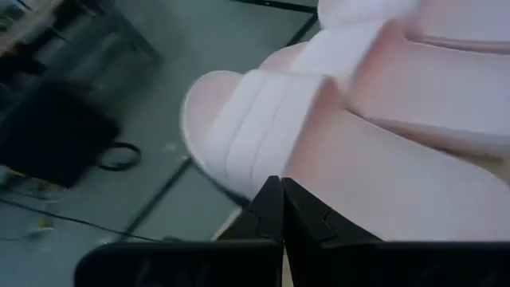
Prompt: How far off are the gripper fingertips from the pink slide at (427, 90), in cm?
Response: 16.2cm.

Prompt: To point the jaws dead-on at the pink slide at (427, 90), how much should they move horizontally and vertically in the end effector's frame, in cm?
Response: Right by 12.1cm, up by 2.8cm.

